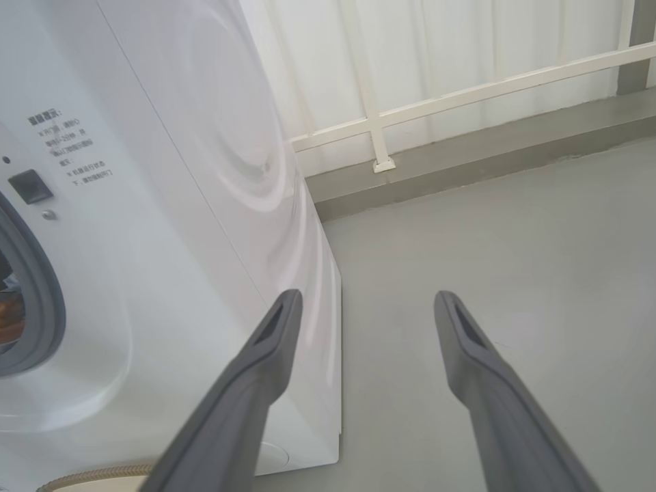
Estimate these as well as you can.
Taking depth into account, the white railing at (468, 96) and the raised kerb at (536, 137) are 25.0 centimetres apart.
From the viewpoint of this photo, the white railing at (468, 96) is 107.5 centimetres away.
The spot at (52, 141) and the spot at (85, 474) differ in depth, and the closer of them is the spot at (52, 141).
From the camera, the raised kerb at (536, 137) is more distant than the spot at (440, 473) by 60.9 centimetres.
